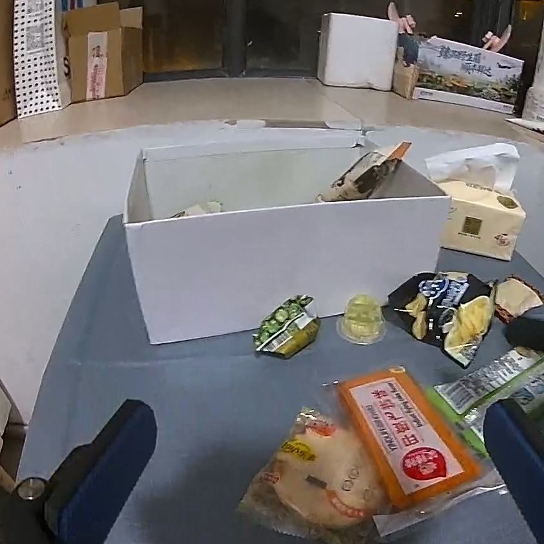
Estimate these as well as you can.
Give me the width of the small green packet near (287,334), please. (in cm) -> I'd estimate 5.4cm.
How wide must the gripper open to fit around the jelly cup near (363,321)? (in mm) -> It's about 40mm across.
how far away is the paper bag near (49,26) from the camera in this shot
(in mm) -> Looks like 514mm.
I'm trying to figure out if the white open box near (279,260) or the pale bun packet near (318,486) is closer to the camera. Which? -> The pale bun packet, it seems.
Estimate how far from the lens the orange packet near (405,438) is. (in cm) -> 23.3cm or so.
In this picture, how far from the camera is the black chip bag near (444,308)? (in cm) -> The depth is 35.2cm.
